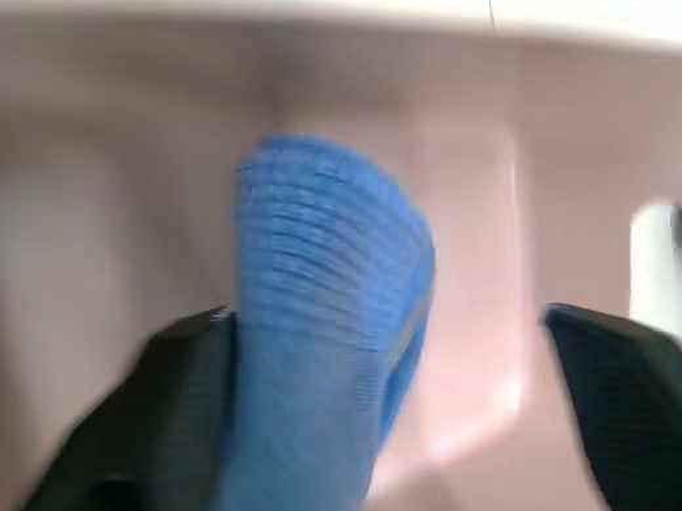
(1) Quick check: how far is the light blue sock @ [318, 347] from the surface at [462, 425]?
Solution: From the light blue sock @ [318, 347] to the surface at [462, 425] it is 16.3 cm.
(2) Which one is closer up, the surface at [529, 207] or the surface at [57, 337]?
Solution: Looking at the surface at [529, 207] and the surface at [57, 337], the camera sits closer to the surface at [57, 337].
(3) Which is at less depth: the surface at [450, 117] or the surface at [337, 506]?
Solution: Between the surface at [450, 117] and the surface at [337, 506], the one that comes first in depth is the surface at [337, 506].
